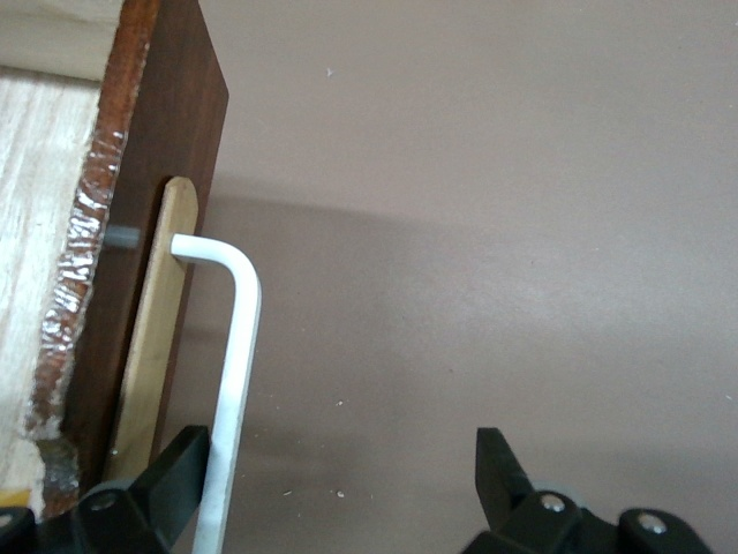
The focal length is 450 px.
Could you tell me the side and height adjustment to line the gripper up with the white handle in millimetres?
The move is 51 mm left and 74 mm up.

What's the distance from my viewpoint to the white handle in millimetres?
About 150 mm from the camera.

